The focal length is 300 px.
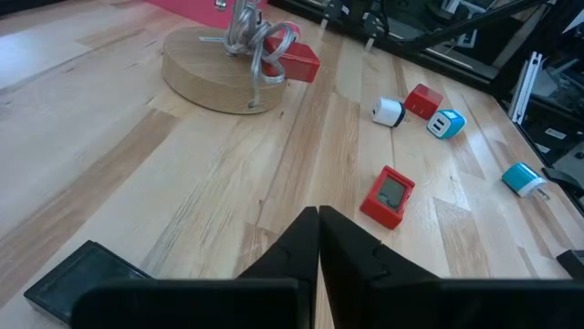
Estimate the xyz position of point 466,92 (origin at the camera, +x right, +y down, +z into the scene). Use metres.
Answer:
(0.373, -0.162, 0.634)

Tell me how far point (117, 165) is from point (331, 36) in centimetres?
52.9

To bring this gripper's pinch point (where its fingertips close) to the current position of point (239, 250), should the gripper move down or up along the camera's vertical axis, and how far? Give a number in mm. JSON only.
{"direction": "down", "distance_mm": 38}

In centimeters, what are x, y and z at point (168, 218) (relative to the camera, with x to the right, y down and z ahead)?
(-8.7, 3.5, 20.3)

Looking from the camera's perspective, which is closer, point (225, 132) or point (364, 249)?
point (364, 249)

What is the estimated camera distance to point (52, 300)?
0.139 meters

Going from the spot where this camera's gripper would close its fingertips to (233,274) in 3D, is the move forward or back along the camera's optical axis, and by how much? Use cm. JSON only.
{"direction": "forward", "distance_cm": 8.0}

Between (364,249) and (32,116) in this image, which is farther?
(32,116)

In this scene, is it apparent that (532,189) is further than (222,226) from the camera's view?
Yes

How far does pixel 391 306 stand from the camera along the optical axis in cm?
4.6

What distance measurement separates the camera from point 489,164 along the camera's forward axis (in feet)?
1.360

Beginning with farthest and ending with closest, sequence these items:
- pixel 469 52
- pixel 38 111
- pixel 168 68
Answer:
pixel 469 52 > pixel 168 68 > pixel 38 111

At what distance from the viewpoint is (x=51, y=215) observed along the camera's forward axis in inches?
7.09

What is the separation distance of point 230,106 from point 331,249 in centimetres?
24.7

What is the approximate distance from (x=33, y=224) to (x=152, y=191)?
68mm

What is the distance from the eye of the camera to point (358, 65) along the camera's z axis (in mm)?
539

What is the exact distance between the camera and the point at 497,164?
1.387ft

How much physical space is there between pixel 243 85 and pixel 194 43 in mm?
86

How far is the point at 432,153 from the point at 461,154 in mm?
58

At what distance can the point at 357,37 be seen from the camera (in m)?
0.657

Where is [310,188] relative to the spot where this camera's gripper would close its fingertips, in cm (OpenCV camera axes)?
(0.5, 0.0, 15.9)

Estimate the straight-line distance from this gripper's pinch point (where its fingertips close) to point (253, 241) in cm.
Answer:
11.4

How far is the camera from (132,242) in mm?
184

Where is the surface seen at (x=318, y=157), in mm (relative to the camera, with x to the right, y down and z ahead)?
(25, -10, 304)

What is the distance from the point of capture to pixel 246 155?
0.273m

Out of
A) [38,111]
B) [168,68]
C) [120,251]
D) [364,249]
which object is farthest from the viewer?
[168,68]

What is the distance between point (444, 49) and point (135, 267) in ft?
2.627
